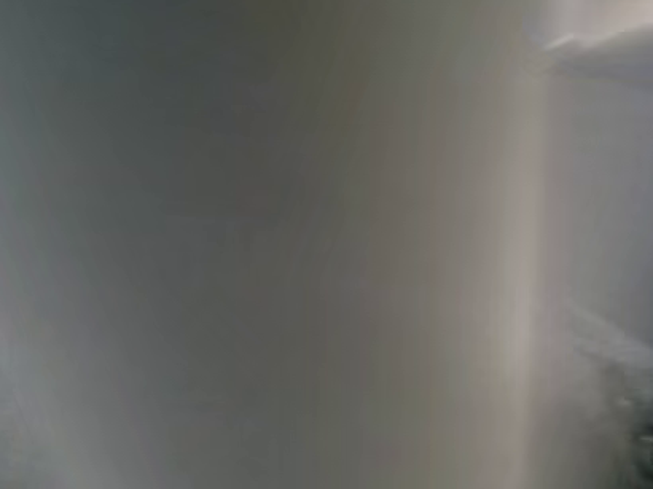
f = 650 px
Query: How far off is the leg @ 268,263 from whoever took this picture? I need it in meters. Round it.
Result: 0.08m
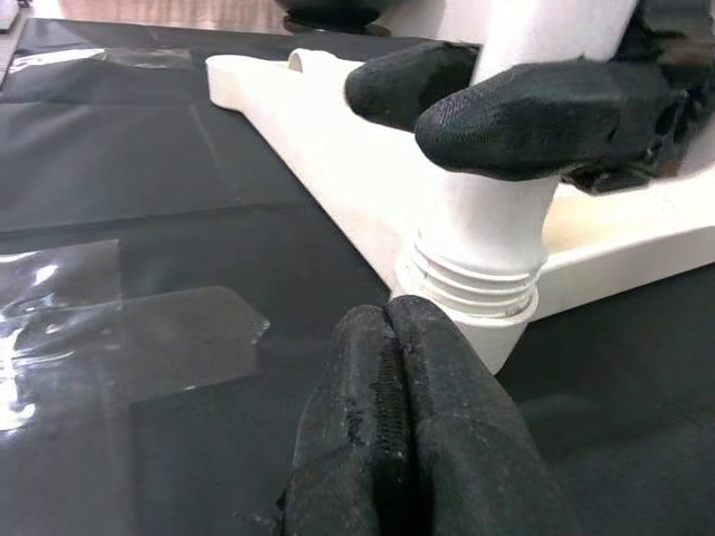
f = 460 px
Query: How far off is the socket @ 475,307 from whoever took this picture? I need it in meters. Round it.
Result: 0.17m
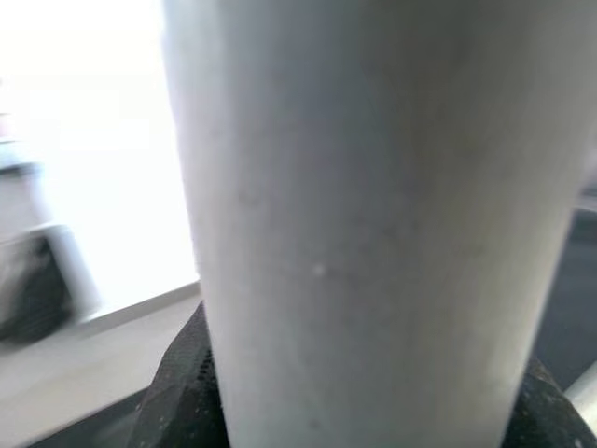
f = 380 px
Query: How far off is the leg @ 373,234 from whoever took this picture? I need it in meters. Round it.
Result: 0.05m
